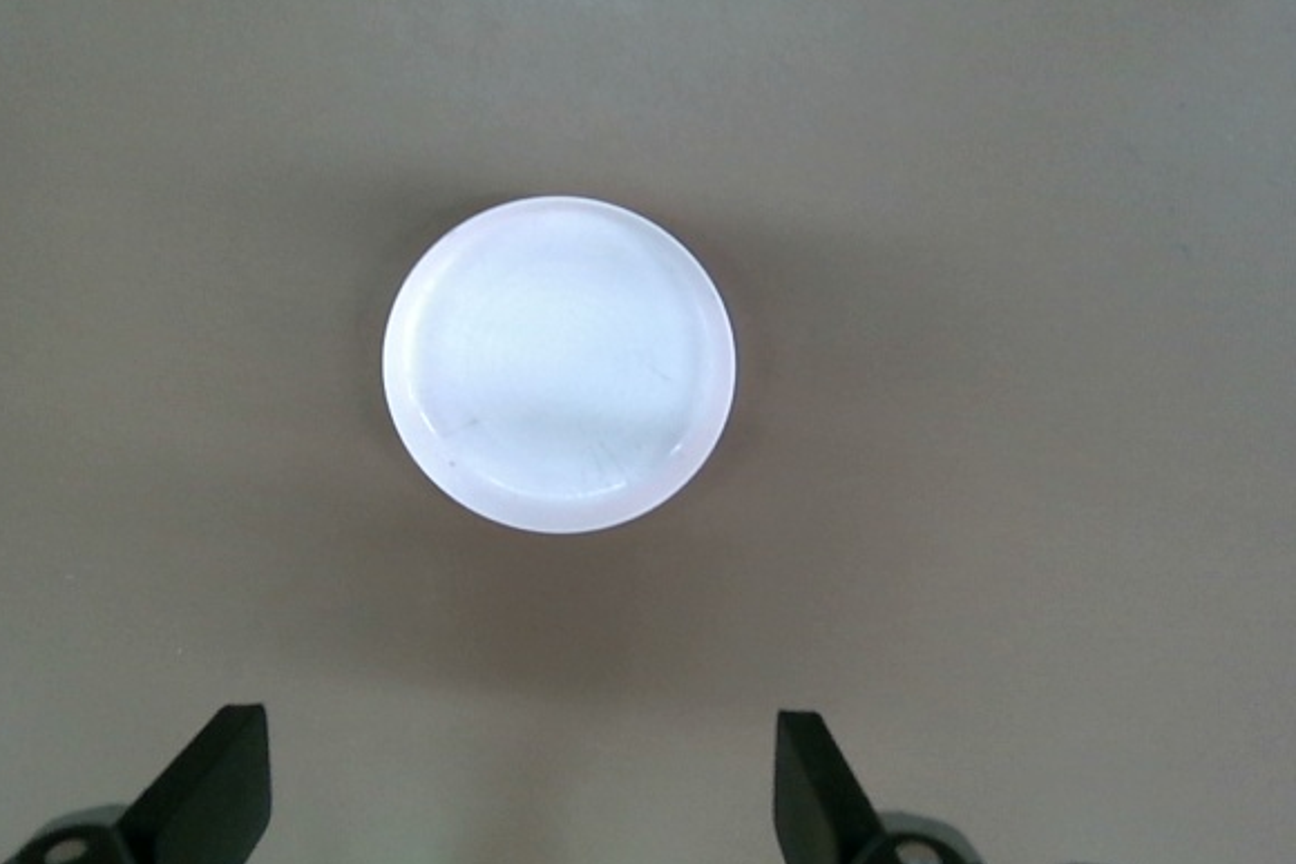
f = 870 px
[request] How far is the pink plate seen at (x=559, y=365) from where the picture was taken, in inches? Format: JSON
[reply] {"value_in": 18.5}
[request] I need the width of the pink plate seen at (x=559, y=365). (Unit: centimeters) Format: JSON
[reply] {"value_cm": 18.6}
